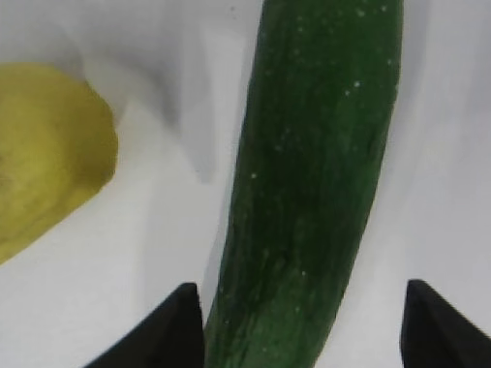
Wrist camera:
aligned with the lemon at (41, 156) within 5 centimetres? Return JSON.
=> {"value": false}
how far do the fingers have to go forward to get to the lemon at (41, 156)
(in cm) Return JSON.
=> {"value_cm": 1.8}
